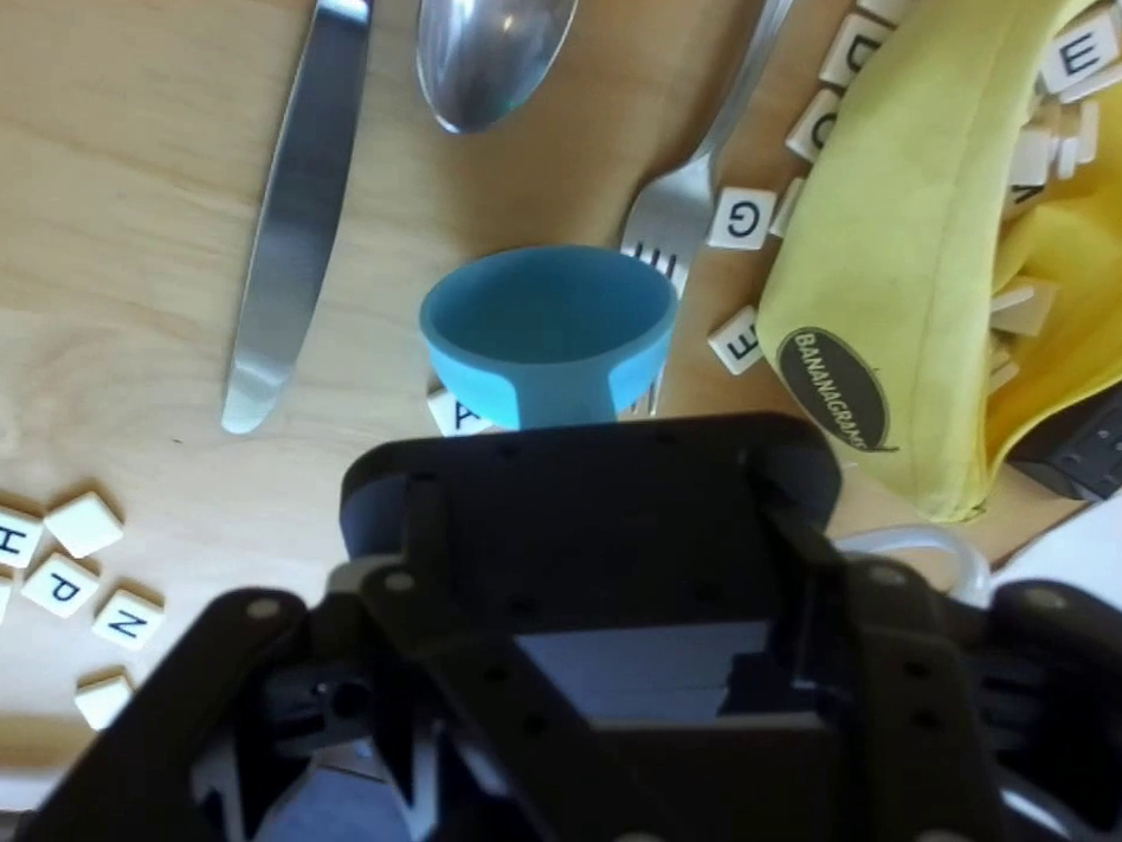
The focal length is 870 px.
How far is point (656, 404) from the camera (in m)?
0.306
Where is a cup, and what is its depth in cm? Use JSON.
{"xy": [547, 310], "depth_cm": 22.8}
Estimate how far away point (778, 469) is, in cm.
15.7
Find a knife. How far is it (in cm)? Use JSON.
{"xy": [301, 226], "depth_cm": 25.3}
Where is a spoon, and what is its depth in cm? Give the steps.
Location: (491, 55)
Edges: (416, 61), (554, 61)
Span in pixels = 554 − 416 = 138 px
True span ≈ 3.8 cm
Distance from the camera = focal length × true span / span in pixels = 870 × 3.8 / 138 = 24.0 cm
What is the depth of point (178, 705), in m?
0.096
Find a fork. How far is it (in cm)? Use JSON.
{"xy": [672, 209], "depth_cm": 27.0}
